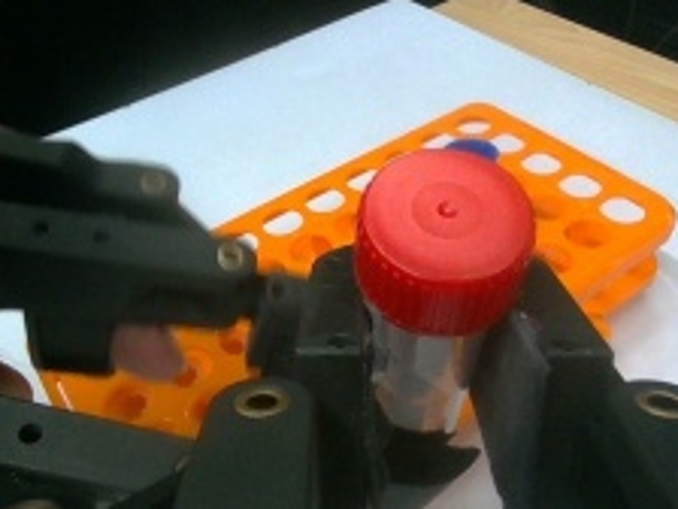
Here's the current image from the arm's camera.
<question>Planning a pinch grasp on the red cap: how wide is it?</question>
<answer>Approx. 1.7 cm.</answer>
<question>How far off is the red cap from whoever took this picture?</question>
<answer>Approx. 6.6 cm.</answer>
